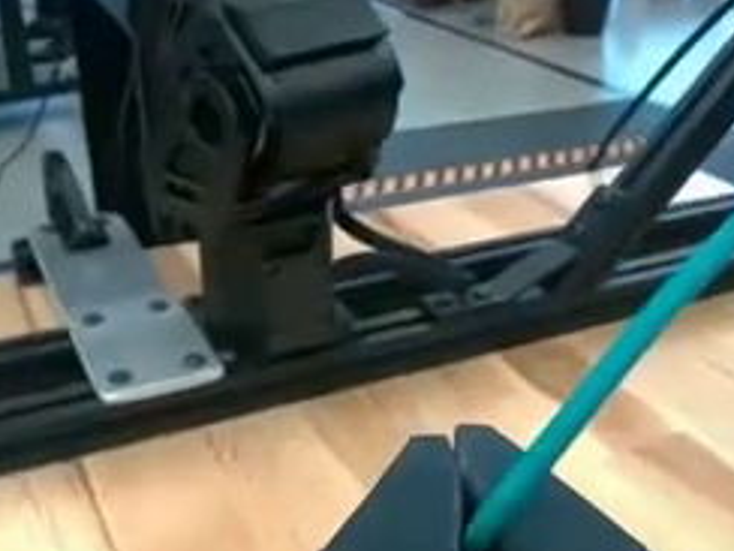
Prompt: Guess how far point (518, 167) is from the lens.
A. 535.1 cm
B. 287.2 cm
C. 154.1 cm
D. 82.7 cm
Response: B

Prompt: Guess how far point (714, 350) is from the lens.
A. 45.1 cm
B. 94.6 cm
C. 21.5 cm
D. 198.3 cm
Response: A

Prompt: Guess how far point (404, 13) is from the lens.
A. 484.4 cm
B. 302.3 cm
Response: A

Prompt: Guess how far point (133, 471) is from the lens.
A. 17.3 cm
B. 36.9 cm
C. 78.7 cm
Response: B

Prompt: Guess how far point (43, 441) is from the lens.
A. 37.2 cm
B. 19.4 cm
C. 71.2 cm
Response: A

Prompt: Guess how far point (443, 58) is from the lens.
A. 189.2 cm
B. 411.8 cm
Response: B

